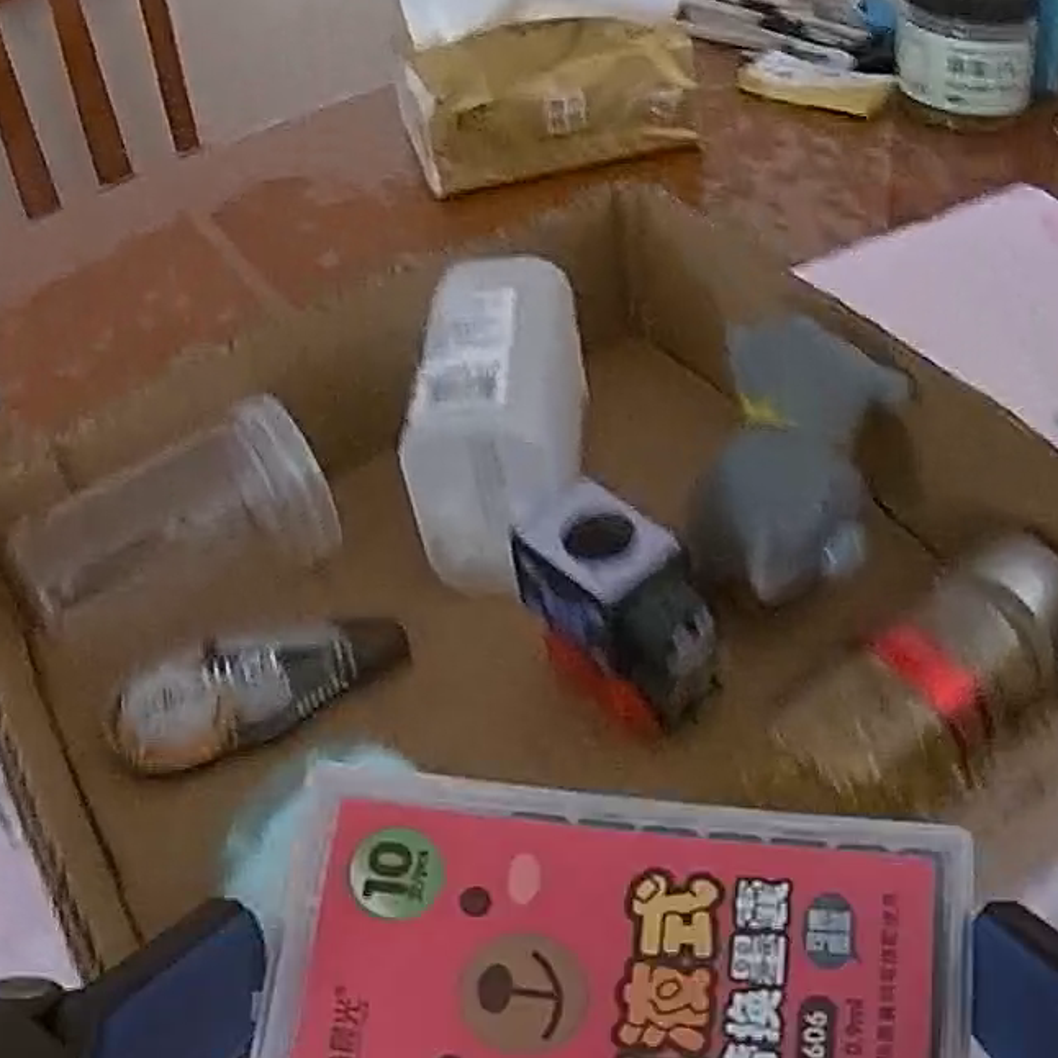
Question: If you stood in front of the camera, facing it, which way, left or right, would you turn your head to look straight at the spice jar?
Answer: left

Question: Which side of the gold tissue pack needs a block so the grey toy can't slide sideways into it, right or left, from the camera's view?
Answer: right

Question: In a top-bottom mirrored copy of this photo, which side shows the spice jar, left or right?
Answer: right

Question: Panning which way, right or left, would be a mistake if you want the grey toy centred in the shot?
Answer: left

Question: Treating the image as a 2D array with row 0 at the bottom, is the spice jar in a higher-numbered row than the white jug?
Answer: no

Question: Is it false that the gold tissue pack is closer to the camera than the white jug?
Answer: yes

